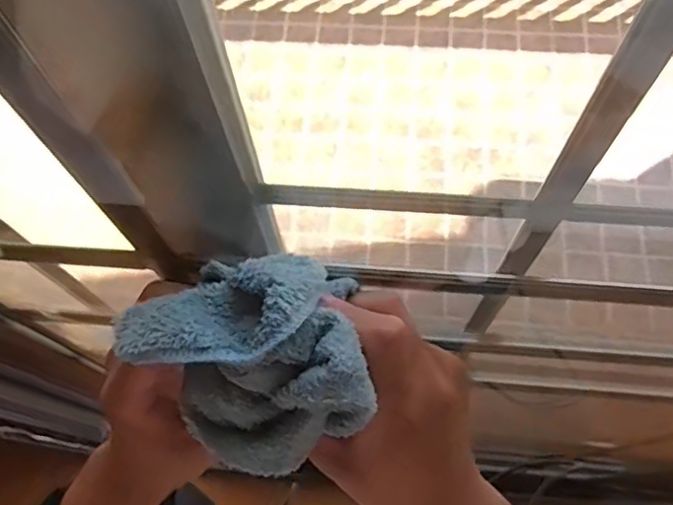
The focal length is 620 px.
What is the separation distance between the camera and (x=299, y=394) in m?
0.240

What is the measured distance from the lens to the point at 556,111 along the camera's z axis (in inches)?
67.76

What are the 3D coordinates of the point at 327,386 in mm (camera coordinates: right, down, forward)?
(-4, 51, 235)

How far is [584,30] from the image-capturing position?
6.283 ft

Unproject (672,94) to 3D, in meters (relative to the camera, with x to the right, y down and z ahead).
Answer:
(0.994, -0.469, 1.822)

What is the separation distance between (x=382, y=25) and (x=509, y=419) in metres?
1.205

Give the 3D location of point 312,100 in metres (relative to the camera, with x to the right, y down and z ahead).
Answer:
(-0.070, -0.440, 1.779)

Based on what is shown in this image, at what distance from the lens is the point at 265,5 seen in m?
1.918

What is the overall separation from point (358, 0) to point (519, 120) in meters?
0.643

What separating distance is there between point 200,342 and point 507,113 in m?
1.639

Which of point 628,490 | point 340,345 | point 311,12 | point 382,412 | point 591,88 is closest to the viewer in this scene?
point 340,345

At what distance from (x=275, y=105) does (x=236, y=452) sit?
5.248ft

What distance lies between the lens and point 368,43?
6.066ft

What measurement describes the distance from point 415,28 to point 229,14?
22.42 inches

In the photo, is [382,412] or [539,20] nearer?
[382,412]

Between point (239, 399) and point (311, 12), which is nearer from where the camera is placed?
point (239, 399)

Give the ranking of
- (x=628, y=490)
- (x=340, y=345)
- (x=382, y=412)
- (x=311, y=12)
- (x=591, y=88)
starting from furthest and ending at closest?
(x=311, y=12)
(x=591, y=88)
(x=628, y=490)
(x=382, y=412)
(x=340, y=345)

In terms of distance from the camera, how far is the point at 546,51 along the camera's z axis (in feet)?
6.023

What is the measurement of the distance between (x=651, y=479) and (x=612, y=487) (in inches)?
3.24

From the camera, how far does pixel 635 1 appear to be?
192.0 centimetres

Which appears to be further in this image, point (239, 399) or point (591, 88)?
point (591, 88)

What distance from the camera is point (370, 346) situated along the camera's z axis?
0.839 ft

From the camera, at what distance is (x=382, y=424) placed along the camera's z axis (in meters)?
0.267
